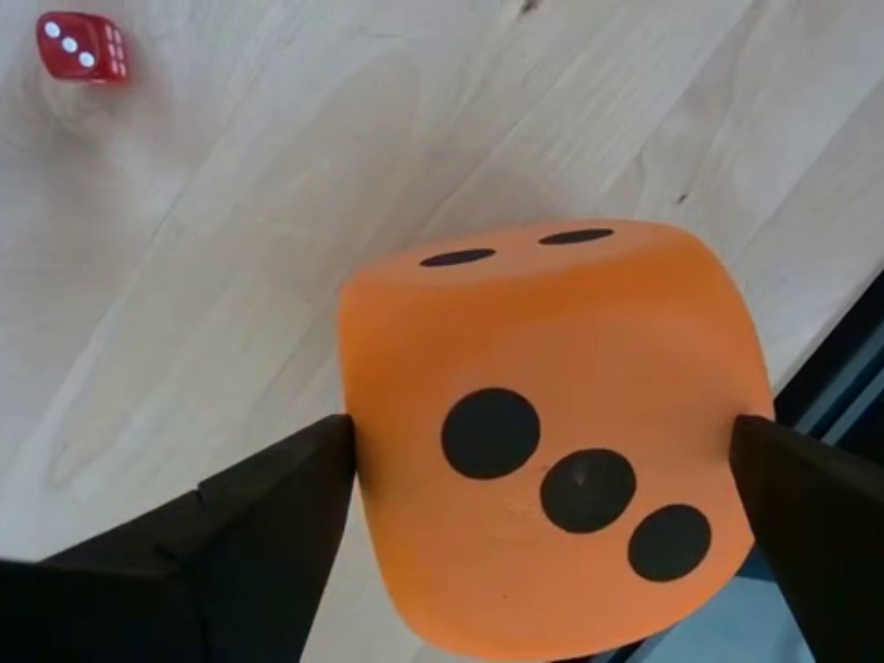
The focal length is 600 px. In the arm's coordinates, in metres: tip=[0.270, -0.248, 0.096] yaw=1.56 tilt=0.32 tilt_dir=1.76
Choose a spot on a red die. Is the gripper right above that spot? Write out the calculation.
Red die: pixel (81, 39)
Going straight down, the gripper lands at: (537, 441)
Gap right in the image ~ -0.080 m
Gap up in the image ~ 0.075 m
Image right, in the arm's axes = (cos(yaw), sin(yaw)) = (cos(1.56), sin(1.56)) = (0.011, 1.000)
Image up, in the arm's axes = (-sin(yaw), cos(yaw)) = (-1.000, 0.011)
Move = gap right * image right + gap up * image up = -0.080 * (0.011, 1.000) + 0.075 * (-1.000, 0.011) = (-0.076, -0.079) m
New position = tip + move = (0.270, -0.248) + (-0.076, -0.079) = (0.194, -0.327) m
Distance to move = sqrt((-0.076)**2 + (-0.079)**2) = 0.110 m
Lined up (within 0.02 m)? 0.110 >= 0.02, so no
